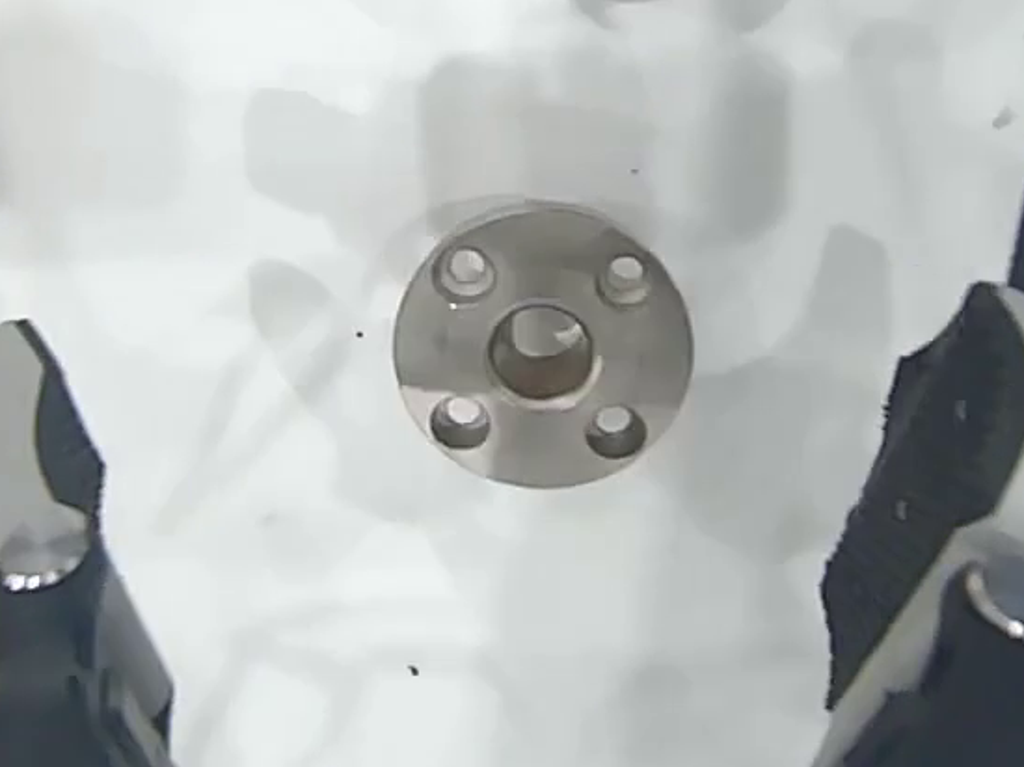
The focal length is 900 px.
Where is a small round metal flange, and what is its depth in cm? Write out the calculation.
Location: (548, 367)
Edge pixels: (393, 346), (691, 346)
Span in the image = 691 − 393 = 298 px
Actual span ≈ 6.0 cm
Distance from the camera = focal length × actual span ÷ span in the image = 900 × 6.0 ÷ 298 = 18.1 cm
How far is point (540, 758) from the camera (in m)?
0.221
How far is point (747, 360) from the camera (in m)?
0.186
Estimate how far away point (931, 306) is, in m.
0.178
